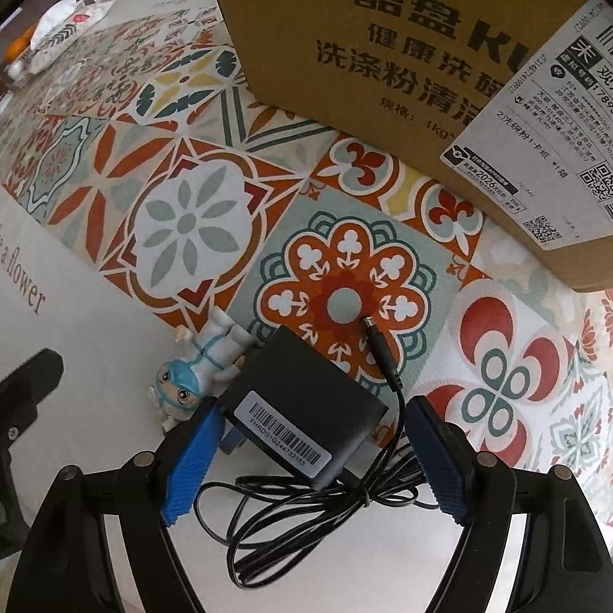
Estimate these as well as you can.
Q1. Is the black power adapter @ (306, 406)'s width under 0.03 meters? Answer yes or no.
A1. no

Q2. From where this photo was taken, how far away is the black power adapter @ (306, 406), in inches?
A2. ~3.9 inches

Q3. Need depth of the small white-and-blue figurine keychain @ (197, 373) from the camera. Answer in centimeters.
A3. ~10.7 centimeters

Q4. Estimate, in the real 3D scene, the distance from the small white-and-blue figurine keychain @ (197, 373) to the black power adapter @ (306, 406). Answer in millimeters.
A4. ~45 millimeters

